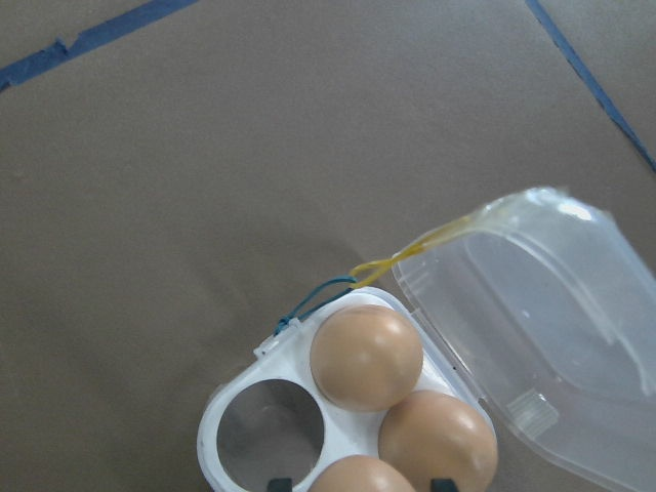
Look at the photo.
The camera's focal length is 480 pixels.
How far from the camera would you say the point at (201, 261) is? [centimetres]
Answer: 22.0
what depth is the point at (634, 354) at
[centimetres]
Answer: 11.4
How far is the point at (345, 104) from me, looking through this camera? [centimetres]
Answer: 25.9
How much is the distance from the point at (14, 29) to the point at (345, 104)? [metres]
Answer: 0.160
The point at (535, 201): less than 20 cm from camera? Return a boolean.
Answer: True
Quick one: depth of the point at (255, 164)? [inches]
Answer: 9.3
